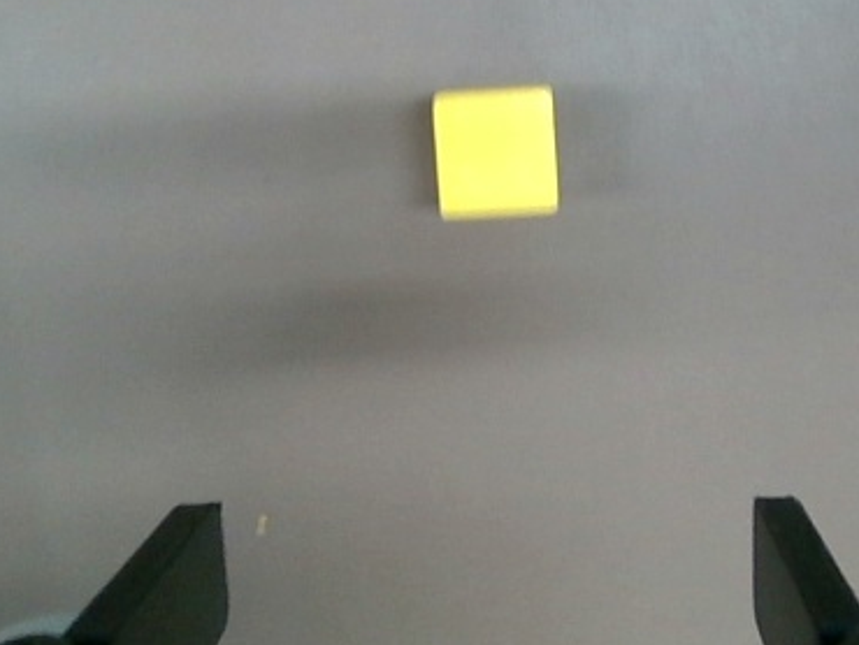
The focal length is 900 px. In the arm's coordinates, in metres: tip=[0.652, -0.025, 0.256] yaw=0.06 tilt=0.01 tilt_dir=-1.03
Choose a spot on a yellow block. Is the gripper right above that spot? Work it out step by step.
Yellow block: pixel (493, 133)
Going straight down, the gripper lands at: (517, 246)
Error right in the image ≈ -0.009 m
Error up in the image ≈ 0.056 m
Image right, in the arm's axes = (cos(yaw), sin(yaw)) = (cos(0.06), sin(0.06)) = (0.998, 0.060)
Image up, in the arm's axes = (-sin(yaw), cos(yaw)) = (-0.060, 0.998)
Move = error right × image right + error up × image up = -0.009 × (0.998, 0.060) + 0.056 × (-0.060, 0.998) = (-0.012, 0.055) m
Goal = tip + move = (0.652, -0.025) + (-0.012, 0.055) = (0.640, 0.030) m
Length of the move = √((-0.012)² + 0.055²) = 0.056 m
Lined up (within 0.02 m)? 0.056 ≥ 0.02, so no
